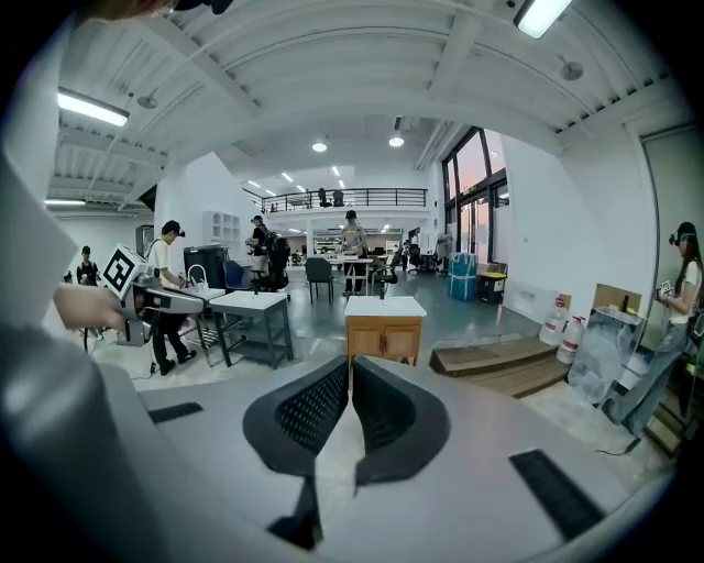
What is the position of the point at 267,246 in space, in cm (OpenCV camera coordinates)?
(-135.8, -48.3, 238.1)

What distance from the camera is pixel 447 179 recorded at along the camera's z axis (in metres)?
5.244

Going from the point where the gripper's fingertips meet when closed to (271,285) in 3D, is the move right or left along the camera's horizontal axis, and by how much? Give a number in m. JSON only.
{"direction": "left", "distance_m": 1.391}

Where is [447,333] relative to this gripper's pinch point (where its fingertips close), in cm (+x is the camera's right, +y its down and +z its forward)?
(103.7, 57.6, 159.1)

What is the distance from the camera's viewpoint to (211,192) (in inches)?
108.93

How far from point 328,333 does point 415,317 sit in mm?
1033

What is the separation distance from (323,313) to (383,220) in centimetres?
589.3

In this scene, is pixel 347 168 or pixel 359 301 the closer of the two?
pixel 359 301

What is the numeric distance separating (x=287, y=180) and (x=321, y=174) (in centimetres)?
159.5

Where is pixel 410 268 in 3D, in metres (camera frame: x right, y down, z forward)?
(2.251, -0.379, 6.634)

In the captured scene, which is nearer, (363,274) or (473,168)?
(363,274)

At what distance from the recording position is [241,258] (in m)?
3.855

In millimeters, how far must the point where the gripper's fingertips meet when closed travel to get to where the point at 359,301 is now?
1358

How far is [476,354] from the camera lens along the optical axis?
138.7cm

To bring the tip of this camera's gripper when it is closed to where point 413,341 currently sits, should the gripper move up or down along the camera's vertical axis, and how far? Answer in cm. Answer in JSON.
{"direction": "down", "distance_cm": 42.9}

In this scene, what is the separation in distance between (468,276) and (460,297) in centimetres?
42.5

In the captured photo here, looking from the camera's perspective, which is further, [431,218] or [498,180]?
[431,218]

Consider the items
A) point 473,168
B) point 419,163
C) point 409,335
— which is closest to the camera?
point 409,335

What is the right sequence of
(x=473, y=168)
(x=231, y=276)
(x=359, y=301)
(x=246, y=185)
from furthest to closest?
1. (x=246, y=185)
2. (x=473, y=168)
3. (x=231, y=276)
4. (x=359, y=301)

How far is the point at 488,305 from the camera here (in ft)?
8.122

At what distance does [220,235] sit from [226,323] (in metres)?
2.483

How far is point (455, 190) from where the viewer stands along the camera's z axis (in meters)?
4.585

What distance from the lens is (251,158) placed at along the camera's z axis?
5271 mm

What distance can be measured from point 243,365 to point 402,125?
7.274 meters

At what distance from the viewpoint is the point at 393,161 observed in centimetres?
622.3

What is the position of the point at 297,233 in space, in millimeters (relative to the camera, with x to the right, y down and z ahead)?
(-2718, -2077, 7414)

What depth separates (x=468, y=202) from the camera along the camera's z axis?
13.404ft
